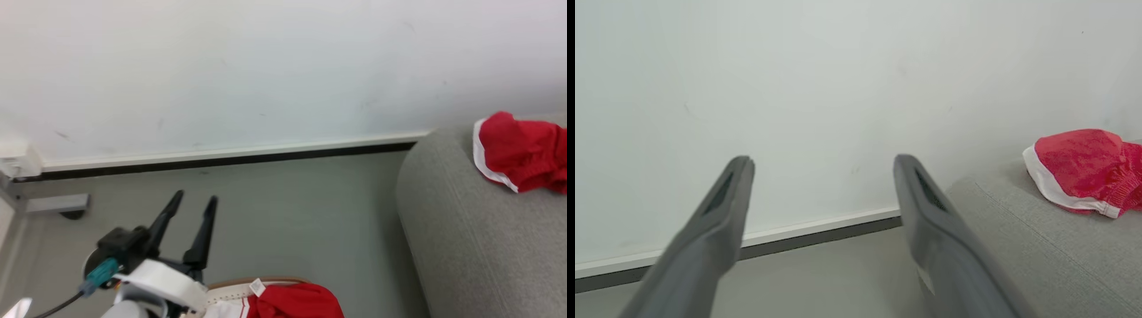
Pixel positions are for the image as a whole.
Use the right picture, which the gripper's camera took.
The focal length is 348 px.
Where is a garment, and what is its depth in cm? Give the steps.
Location: (1101, 172)
Opposite edges: (1096, 212), (1108, 131)
Size in the image = sqrt((1108 - 1096)**2 + (212 - 131)**2) = 82 px
Real size ~ 11.2 cm
Distance from the camera = focal length * real size / size in the image = 348 * 11.2 / 82 = 47.5 cm
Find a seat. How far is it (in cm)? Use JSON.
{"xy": [1108, 280], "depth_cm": 40.7}
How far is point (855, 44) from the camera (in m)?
0.646
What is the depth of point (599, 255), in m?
0.643
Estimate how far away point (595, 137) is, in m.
0.545
